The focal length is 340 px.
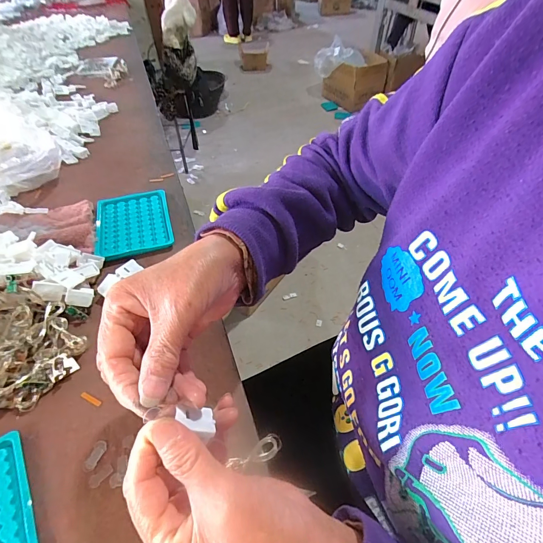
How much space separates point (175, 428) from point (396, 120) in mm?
261

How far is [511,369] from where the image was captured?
0.581 feet

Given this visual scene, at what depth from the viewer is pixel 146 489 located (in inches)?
6.68

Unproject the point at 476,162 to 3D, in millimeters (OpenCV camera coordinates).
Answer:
(118, -62, 193)

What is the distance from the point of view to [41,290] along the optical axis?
0.339m

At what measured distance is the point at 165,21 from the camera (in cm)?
134.9

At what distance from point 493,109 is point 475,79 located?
0.066 ft

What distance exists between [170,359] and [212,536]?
3.46 inches

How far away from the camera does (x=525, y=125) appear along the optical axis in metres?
0.173

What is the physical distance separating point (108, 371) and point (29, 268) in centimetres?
22.4

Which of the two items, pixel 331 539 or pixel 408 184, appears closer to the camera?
pixel 331 539

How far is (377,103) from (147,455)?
1.052ft

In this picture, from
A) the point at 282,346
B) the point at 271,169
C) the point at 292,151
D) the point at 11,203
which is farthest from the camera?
the point at 292,151

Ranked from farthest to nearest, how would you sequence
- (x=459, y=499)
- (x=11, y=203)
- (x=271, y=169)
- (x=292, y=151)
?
(x=292, y=151), (x=271, y=169), (x=11, y=203), (x=459, y=499)

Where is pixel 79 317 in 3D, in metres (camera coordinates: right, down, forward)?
(-0.204, 0.049, 0.356)

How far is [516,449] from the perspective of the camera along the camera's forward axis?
15.4cm

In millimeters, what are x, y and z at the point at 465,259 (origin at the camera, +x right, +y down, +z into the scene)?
(115, -7, 199)

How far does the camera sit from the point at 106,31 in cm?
119.6

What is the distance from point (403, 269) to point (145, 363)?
180 millimetres

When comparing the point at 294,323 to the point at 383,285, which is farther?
the point at 294,323

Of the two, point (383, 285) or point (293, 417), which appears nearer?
point (383, 285)

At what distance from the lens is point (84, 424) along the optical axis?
0.929 feet

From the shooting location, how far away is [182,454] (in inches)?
6.87
